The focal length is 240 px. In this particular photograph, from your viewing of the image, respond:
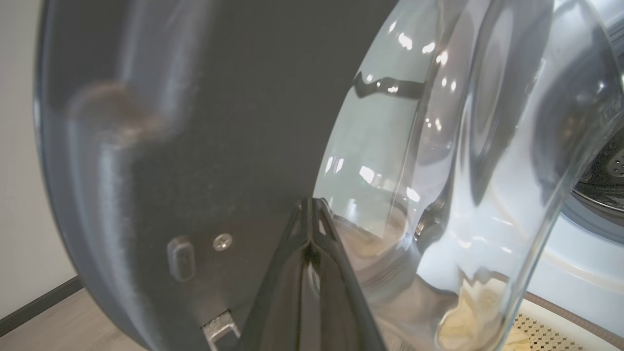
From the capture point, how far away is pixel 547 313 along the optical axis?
1.317ft

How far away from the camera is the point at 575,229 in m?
0.345

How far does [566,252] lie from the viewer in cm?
36.5

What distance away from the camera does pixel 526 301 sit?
1.377 feet

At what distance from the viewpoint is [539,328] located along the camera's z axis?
0.418 m

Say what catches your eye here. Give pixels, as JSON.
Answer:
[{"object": "bulging glass bowl", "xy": [463, 146]}]

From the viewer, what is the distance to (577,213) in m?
0.335

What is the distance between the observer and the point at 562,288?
1.248 feet
